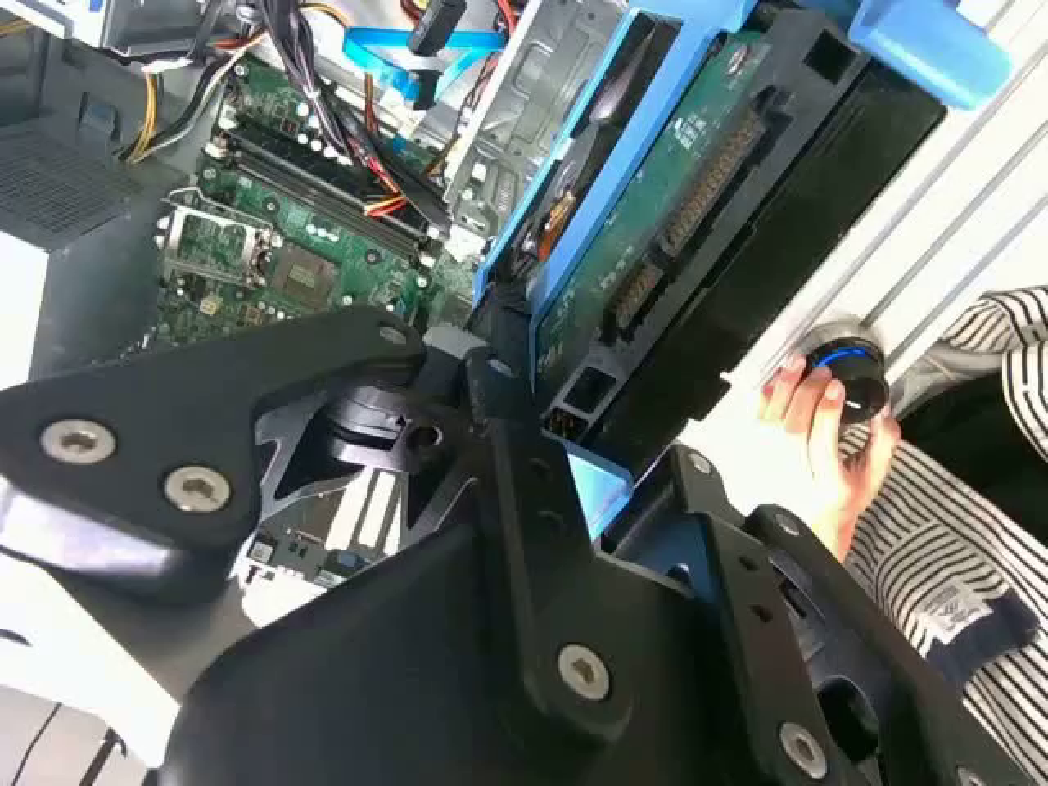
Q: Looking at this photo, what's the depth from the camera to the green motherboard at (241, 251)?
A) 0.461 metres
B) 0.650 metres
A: A) 0.461 metres
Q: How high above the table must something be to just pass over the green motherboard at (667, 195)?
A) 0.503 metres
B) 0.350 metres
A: B) 0.350 metres
